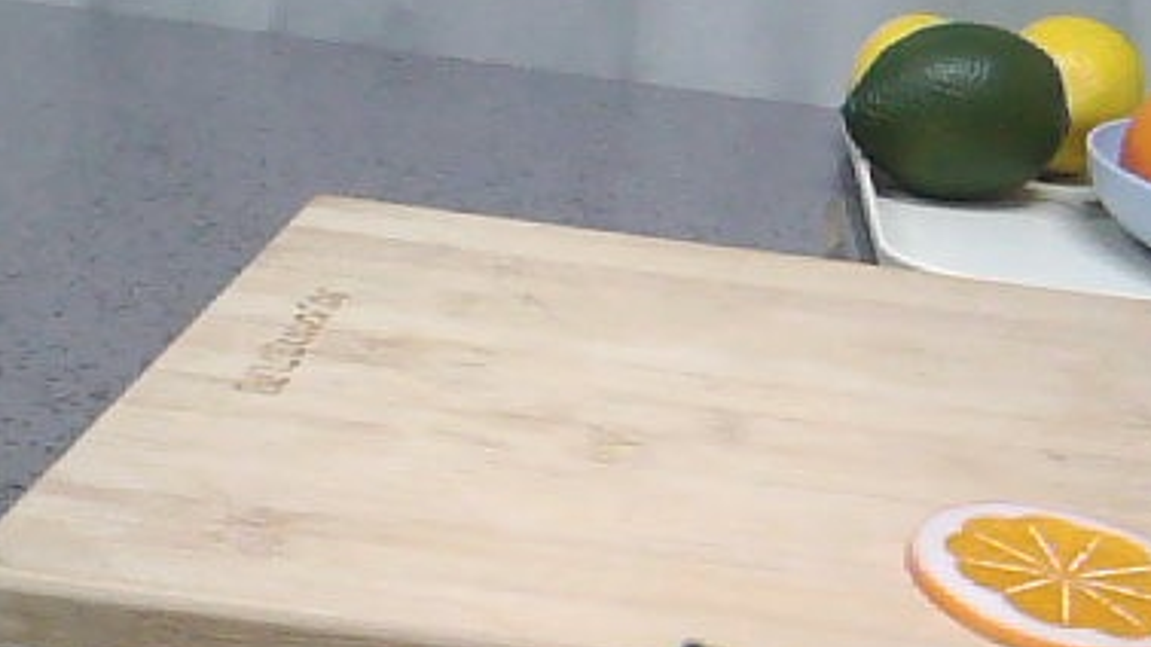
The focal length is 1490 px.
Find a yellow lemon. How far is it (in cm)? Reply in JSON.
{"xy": [1100, 65], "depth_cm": 63.3}
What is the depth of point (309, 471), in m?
0.297
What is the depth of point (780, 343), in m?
0.393
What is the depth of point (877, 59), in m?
0.595
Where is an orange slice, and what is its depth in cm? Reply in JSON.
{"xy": [1073, 590], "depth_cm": 27.8}
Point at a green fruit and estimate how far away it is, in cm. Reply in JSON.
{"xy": [957, 111], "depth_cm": 57.1}
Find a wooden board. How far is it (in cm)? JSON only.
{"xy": [462, 462], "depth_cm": 30.7}
